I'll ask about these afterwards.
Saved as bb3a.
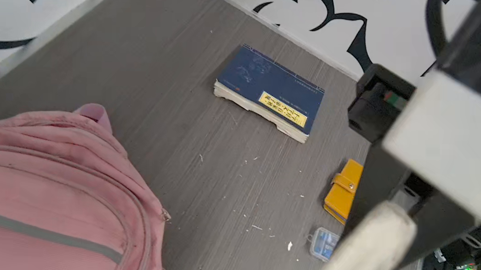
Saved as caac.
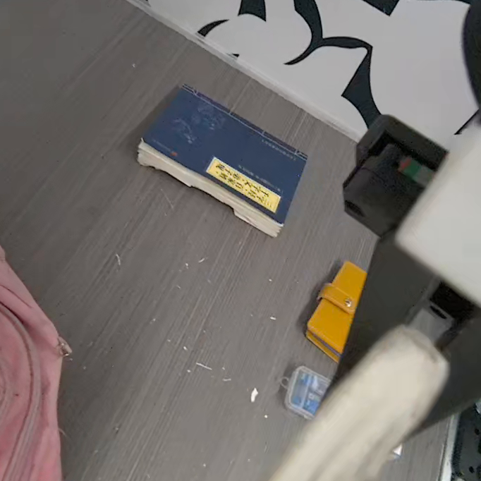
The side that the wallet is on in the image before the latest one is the right.
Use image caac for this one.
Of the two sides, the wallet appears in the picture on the right.
